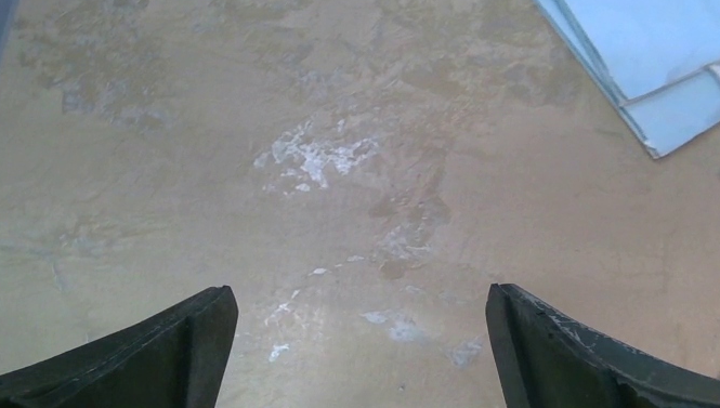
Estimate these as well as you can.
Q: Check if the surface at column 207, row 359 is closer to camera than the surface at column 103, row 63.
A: Yes.
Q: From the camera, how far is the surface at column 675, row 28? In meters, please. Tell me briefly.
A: Looking through the camera, the surface at column 675, row 28 is about 0.276 m away.
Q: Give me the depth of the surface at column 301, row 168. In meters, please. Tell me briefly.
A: The surface at column 301, row 168 lies at roughly 0.294 m from the camera.
